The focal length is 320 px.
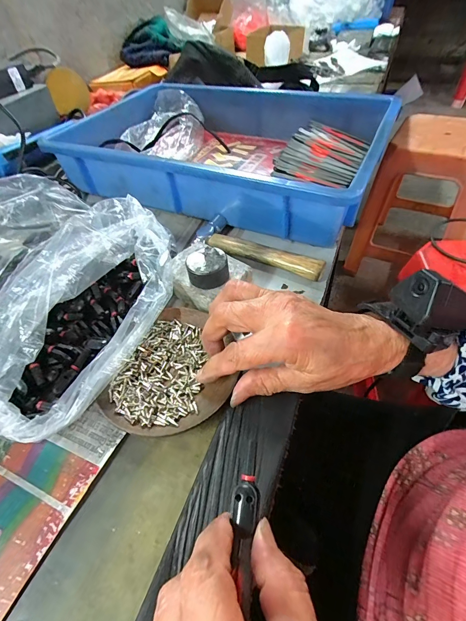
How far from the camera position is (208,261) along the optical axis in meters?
0.289

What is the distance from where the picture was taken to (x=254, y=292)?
0.239 m

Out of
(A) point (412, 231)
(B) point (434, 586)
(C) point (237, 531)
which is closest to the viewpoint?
(C) point (237, 531)

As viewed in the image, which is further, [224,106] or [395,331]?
[224,106]

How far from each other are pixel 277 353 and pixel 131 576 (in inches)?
6.04

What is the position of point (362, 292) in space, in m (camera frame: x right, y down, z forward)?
(0.498, -0.069, 1.237)

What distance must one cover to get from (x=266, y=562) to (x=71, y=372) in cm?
19.7

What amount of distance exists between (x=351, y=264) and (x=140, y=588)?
1.227 m

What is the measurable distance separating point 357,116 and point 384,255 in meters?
0.773

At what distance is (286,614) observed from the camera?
0.125 m

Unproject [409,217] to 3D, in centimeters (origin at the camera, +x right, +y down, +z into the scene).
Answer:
(76.2, -40.3, 139.0)

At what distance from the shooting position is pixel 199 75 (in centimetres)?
62.4

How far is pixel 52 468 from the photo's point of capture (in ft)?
0.742

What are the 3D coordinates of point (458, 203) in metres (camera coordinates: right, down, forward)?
(0.640, -0.304, 0.916)

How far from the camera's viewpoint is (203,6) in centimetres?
96.2

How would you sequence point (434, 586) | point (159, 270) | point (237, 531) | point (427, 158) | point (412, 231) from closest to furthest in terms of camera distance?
point (237, 531)
point (434, 586)
point (159, 270)
point (427, 158)
point (412, 231)

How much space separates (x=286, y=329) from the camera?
0.668 ft

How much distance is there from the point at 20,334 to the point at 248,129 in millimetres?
507

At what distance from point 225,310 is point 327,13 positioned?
1354 millimetres

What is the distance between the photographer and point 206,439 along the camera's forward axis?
0.232m

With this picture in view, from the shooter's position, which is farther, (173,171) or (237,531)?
(173,171)

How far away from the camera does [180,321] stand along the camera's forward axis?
0.964ft

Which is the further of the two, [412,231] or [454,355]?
[412,231]
